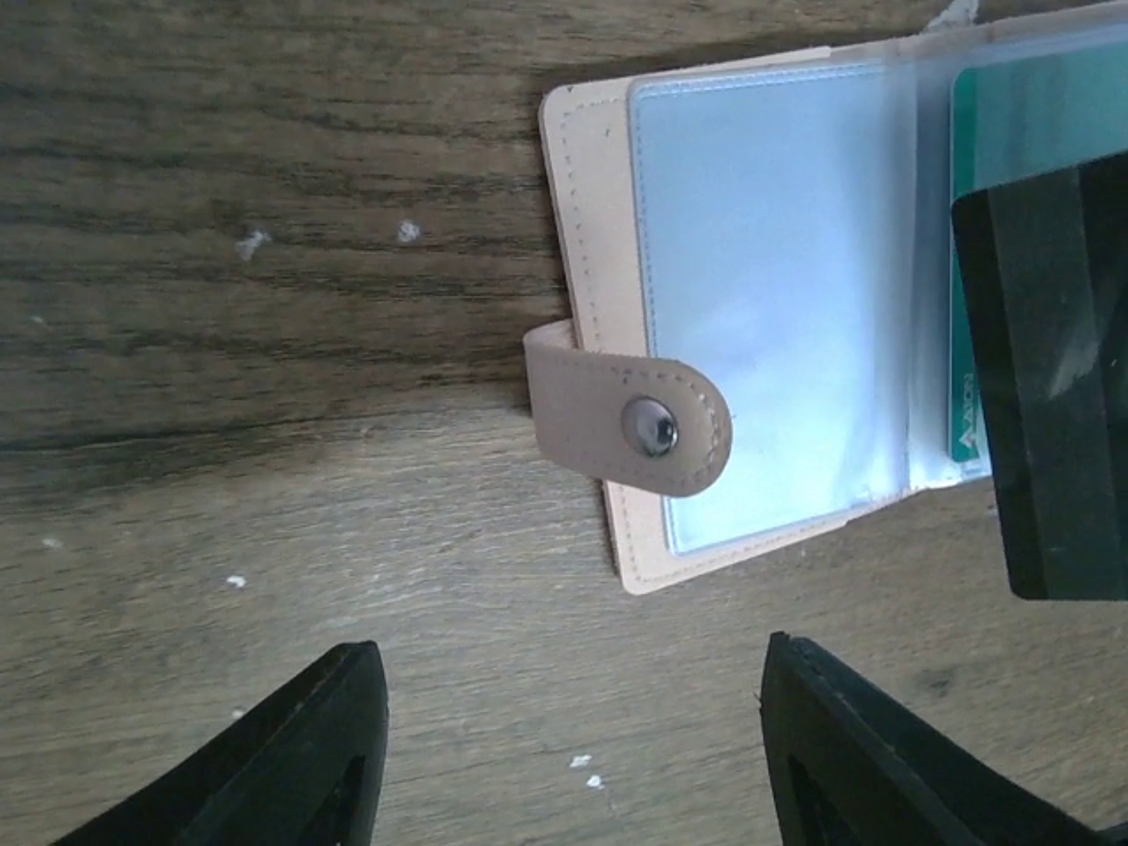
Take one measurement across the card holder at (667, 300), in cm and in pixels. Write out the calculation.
True size ≈ 10.1 cm
Opposite edges: (806, 51), (875, 506)
Size in pixels = √((875 − 806)² + (506 − 51)²) = 460 px
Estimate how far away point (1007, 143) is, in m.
0.14
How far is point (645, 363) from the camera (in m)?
0.10
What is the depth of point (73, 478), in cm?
11.7
